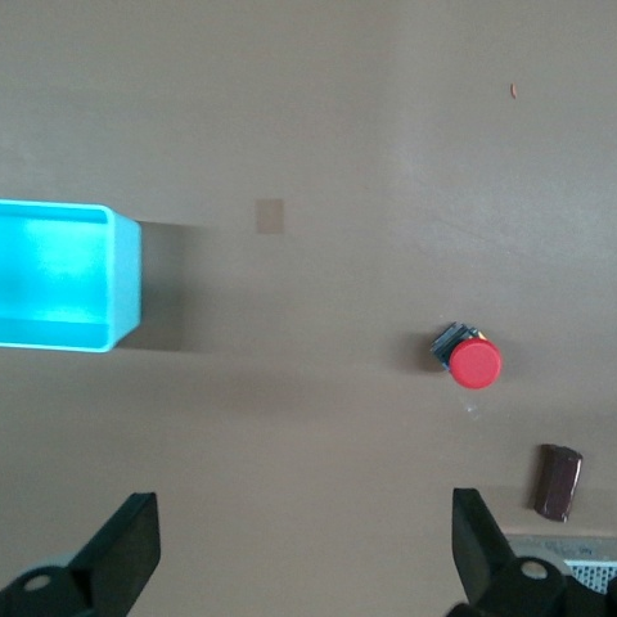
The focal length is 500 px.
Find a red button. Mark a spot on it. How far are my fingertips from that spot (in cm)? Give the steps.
Where the fingertips would meet: at (308, 502), depth: about 16.4 cm
Red button: at (473, 359), depth: about 37.9 cm
Ahead = object depth - fingertip depth = 37.9 - 16.4 = 21.5 cm
Right of the fingertips: about 11.2 cm
Down from the fingertips: about -2.8 cm
Distance = sqrt(ahead^2 + right^2 + down^2) = sqrt(21.5^2 + 11.2^2 + (-2.8)^2) = 24.4 cm
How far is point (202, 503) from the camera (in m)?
0.468
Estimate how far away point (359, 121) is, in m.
0.418
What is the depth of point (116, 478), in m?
0.464
